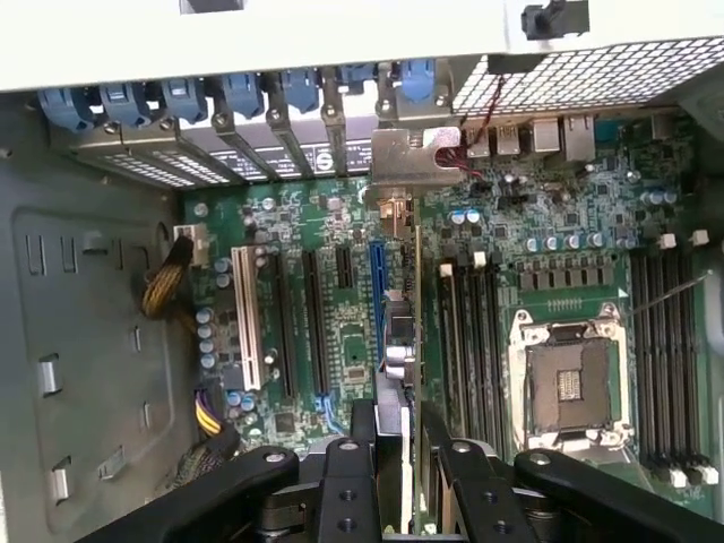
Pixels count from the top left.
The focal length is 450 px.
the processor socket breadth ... 3.0 inches
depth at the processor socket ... 11.0 inches
